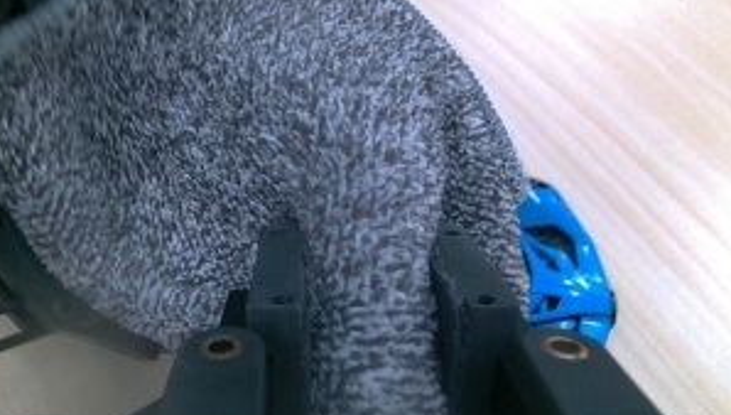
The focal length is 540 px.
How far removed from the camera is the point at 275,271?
82 millimetres

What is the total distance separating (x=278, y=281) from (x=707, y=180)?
20.1 centimetres

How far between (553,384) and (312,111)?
0.075m

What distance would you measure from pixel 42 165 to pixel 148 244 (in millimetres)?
23

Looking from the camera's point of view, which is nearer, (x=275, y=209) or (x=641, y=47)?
(x=275, y=209)

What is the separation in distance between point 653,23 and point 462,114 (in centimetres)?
16.7

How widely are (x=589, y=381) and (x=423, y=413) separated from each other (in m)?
0.025

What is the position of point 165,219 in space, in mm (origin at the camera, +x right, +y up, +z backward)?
(-40, -2, -104)

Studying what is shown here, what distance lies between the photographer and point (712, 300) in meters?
0.194

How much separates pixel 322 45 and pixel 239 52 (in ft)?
0.066

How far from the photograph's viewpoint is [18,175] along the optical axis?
3.46 inches

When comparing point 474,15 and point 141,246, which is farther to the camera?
point 474,15

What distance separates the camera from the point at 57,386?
144 millimetres

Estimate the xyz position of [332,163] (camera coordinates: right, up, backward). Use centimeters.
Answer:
(-0.7, 0.9, -10.8)

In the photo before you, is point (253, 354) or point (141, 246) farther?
point (141, 246)

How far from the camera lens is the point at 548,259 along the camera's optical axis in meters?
0.167

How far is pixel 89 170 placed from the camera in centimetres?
10.0

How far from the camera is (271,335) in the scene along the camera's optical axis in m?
0.073

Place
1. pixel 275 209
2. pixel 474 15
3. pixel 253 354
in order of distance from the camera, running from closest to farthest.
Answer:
pixel 253 354, pixel 275 209, pixel 474 15

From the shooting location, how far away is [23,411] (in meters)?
0.139

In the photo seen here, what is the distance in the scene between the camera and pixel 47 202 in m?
0.090

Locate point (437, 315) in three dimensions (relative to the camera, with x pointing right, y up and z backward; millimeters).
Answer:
(11, -17, -86)

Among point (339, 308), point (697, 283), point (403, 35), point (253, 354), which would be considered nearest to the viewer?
point (253, 354)
